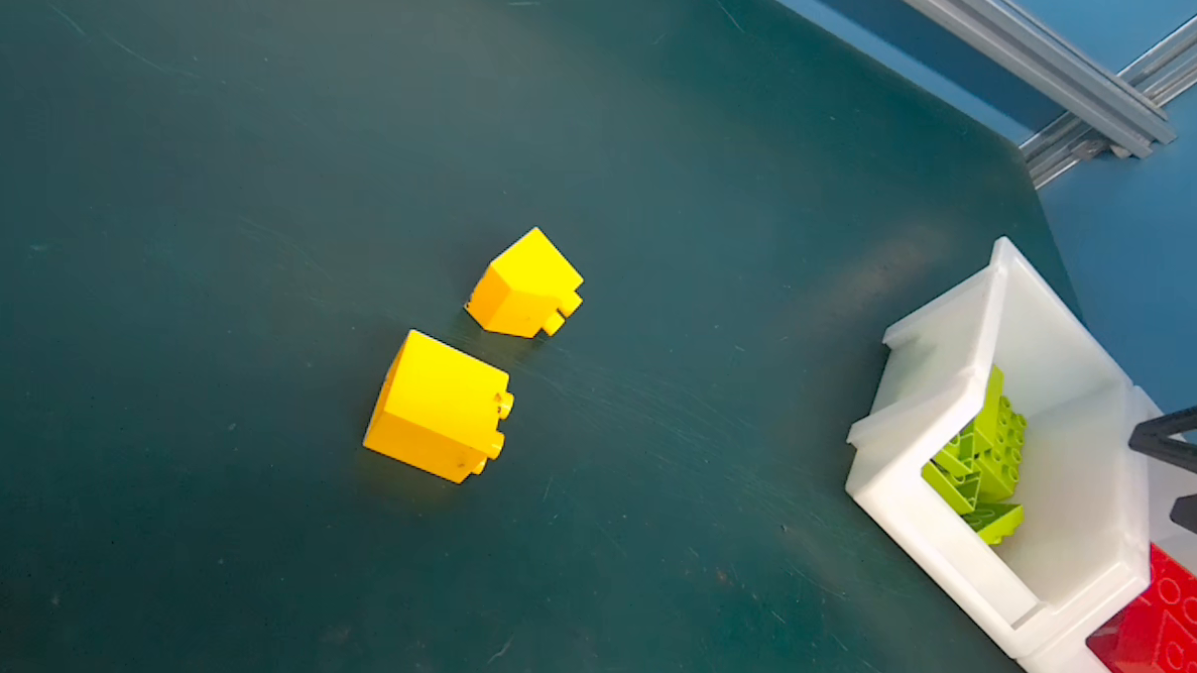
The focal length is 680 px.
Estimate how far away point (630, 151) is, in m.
0.374
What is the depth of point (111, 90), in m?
0.245
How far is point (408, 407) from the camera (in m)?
0.224
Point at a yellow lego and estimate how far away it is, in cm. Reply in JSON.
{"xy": [444, 407], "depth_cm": 23.0}
